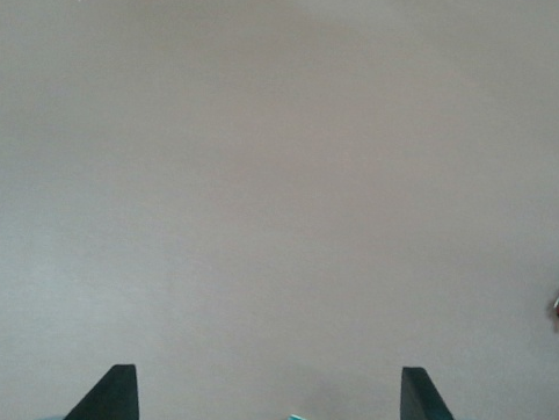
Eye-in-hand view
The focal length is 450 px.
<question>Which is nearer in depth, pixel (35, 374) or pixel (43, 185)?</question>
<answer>Pixel (35, 374).</answer>
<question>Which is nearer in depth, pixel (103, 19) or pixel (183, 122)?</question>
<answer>Pixel (183, 122).</answer>
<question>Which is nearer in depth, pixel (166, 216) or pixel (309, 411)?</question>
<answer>Pixel (309, 411).</answer>
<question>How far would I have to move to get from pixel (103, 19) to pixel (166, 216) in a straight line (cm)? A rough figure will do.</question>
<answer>About 30 cm.</answer>
